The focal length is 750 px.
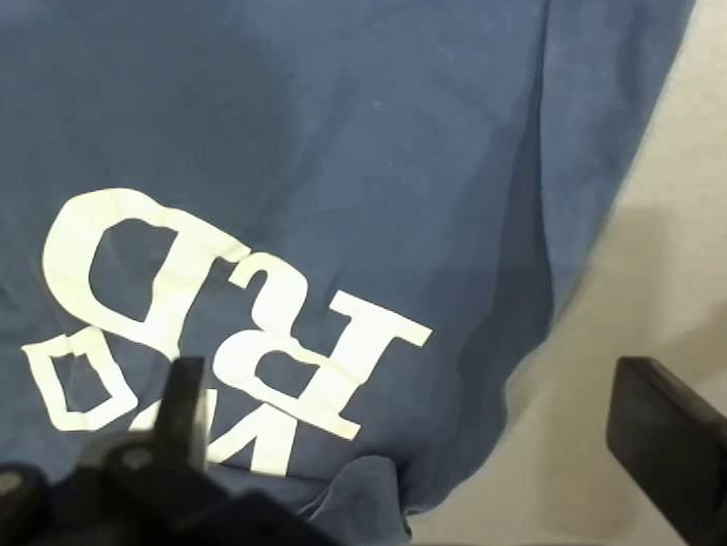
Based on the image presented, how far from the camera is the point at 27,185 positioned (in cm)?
44.3

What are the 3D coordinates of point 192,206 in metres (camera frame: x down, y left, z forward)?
(-0.040, 0.104, 0.446)

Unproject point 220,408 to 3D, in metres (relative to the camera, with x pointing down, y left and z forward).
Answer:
(0.094, 0.099, 0.510)

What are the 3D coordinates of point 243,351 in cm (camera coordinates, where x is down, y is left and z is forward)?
(5.2, 7.9, 48.9)

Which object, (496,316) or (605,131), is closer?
(605,131)

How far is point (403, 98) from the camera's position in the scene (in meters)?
0.414

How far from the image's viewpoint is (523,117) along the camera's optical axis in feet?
1.363

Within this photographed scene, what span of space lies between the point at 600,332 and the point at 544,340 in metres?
0.032

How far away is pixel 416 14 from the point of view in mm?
395

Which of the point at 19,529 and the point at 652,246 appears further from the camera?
the point at 652,246

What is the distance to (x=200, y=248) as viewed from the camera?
0.458 meters

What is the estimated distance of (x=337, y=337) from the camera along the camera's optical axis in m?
0.481

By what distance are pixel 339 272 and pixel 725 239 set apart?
8.29 inches

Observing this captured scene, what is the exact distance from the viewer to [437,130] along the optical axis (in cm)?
42.1

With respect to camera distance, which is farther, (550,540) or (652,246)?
(550,540)

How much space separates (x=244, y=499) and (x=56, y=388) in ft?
1.524

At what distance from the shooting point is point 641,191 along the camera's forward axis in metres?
0.431

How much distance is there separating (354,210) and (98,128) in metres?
0.157

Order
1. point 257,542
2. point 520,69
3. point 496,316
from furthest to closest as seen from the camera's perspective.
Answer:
point 496,316 → point 520,69 → point 257,542

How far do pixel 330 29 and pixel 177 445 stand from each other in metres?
0.320

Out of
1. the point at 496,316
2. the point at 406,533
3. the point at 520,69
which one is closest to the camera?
the point at 520,69

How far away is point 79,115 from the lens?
0.422 meters

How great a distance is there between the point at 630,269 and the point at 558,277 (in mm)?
38
